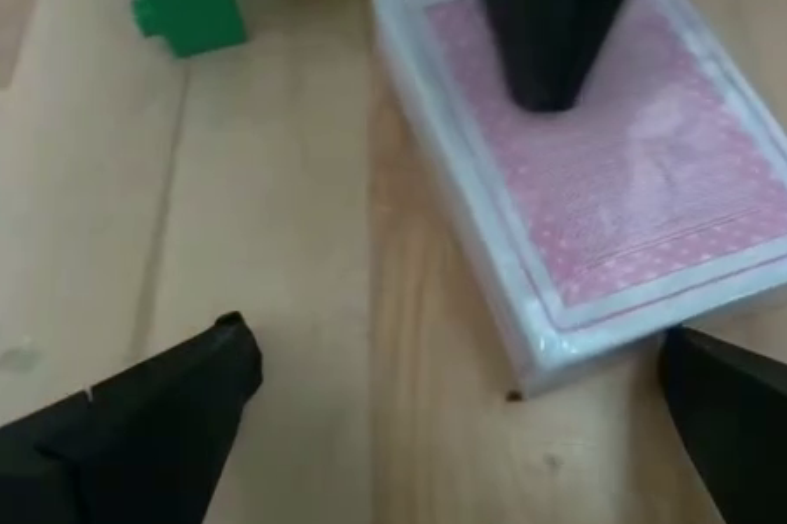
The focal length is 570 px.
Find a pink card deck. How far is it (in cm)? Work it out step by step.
Pixel: (622, 161)
Edge pixels: (447, 195), (741, 73)
Size in the image = √((741 − 447)² + (195 − 73)²) = 318 px
True size ≈ 6.5 cm
Depth = focal length × true size ÷ size in the image = 570 × 6.5 ÷ 318 = 11.7 cm
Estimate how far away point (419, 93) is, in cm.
11.5
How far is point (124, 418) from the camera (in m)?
0.068
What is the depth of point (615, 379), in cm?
11.0
